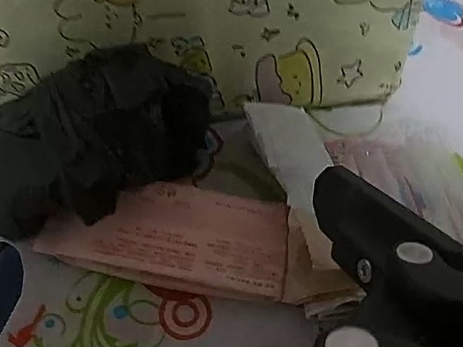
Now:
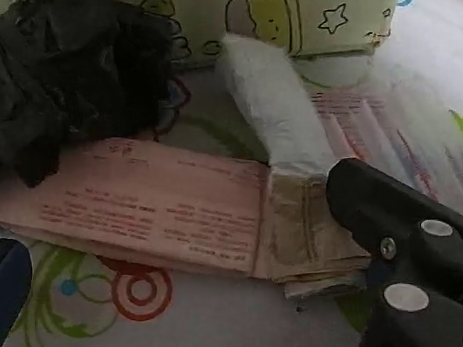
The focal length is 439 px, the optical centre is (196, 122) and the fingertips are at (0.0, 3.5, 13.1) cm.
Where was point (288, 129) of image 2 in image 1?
[305, 177]
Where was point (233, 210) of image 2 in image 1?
[263, 245]
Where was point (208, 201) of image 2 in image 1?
[242, 237]
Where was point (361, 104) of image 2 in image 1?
[374, 150]
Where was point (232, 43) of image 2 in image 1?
[259, 107]
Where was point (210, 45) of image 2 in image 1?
[241, 98]
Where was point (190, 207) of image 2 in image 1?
[227, 243]
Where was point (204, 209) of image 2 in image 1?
[238, 244]
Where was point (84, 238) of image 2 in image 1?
[133, 269]
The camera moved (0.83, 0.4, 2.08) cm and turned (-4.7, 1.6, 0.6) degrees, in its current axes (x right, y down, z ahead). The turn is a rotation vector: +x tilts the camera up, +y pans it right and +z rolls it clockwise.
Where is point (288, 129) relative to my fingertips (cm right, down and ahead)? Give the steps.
In image 1: (305, 177)
Lens distortion: too large to triangulate
Depth by eye: about 13.1 cm
Right of the camera = (x - centre x) * depth / focal length = (288 - 196) * 13.1 / 439 = 2.7 cm
Down from the camera = (y - centre y) * depth / focal length = (129 - 122) * 13.1 / 439 = 0.2 cm
From the fingertips = (right, down, depth) - fingertips = (2.7, 0.2, 13.1) - (0.0, 3.5, 13.1) = (2.7, -3.3, 0.0) cm
Between the fingers? no
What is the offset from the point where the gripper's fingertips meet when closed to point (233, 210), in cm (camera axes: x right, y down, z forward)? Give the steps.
In image 1: (263, 245)
Lens distortion: too large to triangulate
Depth by eye: about 12.6 cm
Right of the camera = (x - centre x) * depth / focal length = (233 - 196) * 12.6 / 439 = 1.1 cm
Down from the camera = (y - centre y) * depth / focal length = (210 - 122) * 12.6 / 439 = 2.5 cm
From the fingertips = (right, down, depth) - fingertips = (1.1, 2.5, 12.6) - (0.0, 3.5, 13.1) = (1.1, -1.0, -0.5) cm
Between the fingers? yes
